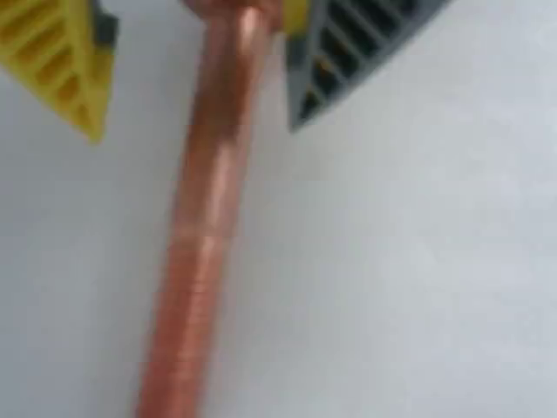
- depth of the point at 468,155: 155 millimetres.
- the point at 291,365 distance from viewpoint: 156 millimetres.
- lens-to-point at 337,182 distance: 153 millimetres.
- the point at 426,40 distance from viewpoint: 152 millimetres.
- the point at 315,291 observed depth: 154 millimetres.
- the point at 552,338 distance to camera: 162 millimetres.
- range to the point at 37,335: 151 millimetres.
